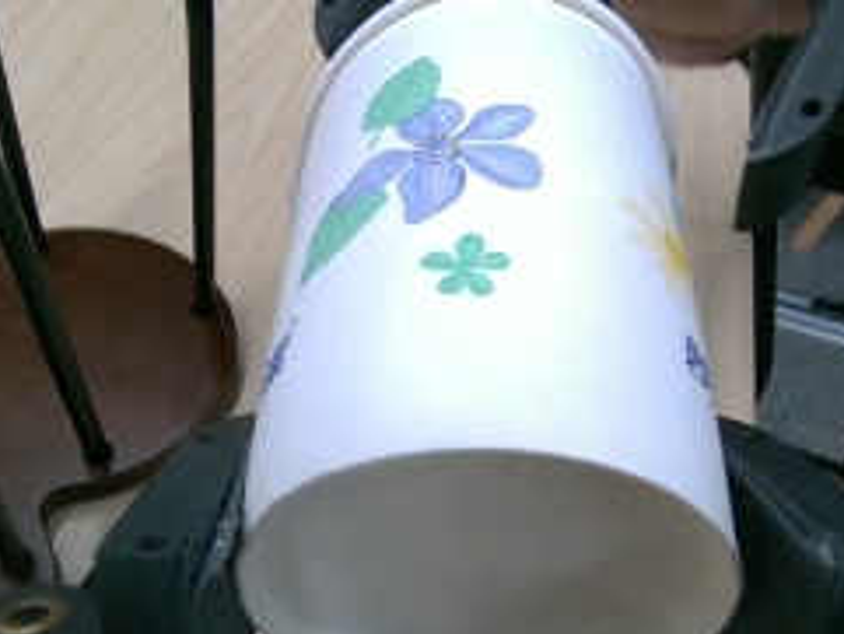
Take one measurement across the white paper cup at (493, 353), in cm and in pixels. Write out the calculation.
Physical span ≈ 4.2 cm
Endpoints: (274, 353), (702, 353)
Span in pixels = 702 - 274 = 428 px
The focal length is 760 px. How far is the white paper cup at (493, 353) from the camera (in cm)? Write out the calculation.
Depth = focal length · physical span / span in pixels = 760 · 4.2 / 428 = 7.5 cm
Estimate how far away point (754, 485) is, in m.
0.073
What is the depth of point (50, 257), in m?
0.260
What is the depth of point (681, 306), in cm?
7.7
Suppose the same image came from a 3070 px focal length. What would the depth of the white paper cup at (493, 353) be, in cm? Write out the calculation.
Depth = focal length · physical span / span in pixels = 3070 · 4.2 / 428 = 30.1 cm
